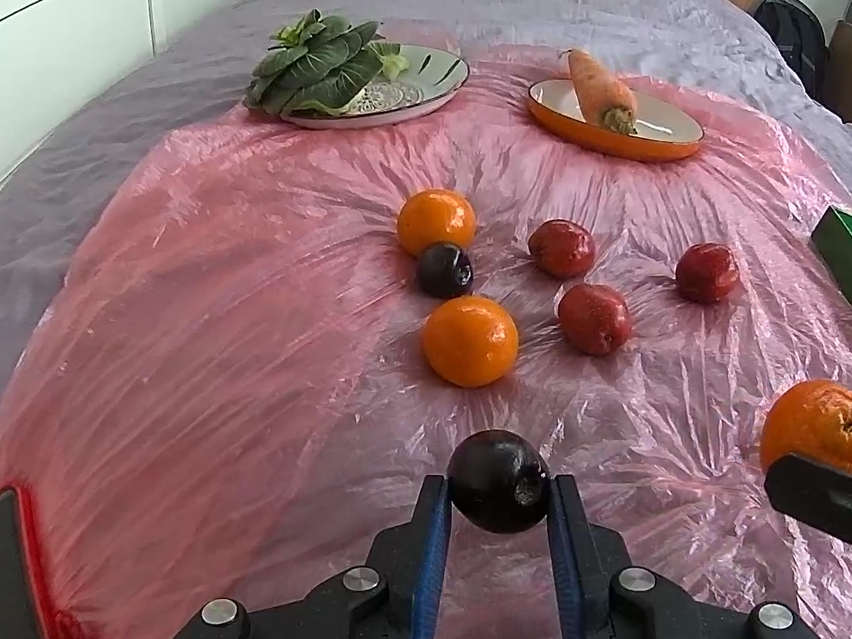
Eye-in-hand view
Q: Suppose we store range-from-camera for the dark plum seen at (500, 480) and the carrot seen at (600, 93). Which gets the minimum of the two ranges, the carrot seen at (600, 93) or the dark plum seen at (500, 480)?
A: the dark plum
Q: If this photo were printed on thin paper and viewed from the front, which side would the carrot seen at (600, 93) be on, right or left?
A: right
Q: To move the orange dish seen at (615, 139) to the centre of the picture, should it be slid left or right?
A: left
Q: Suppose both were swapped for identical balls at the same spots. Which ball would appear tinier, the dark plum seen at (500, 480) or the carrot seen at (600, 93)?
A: the carrot
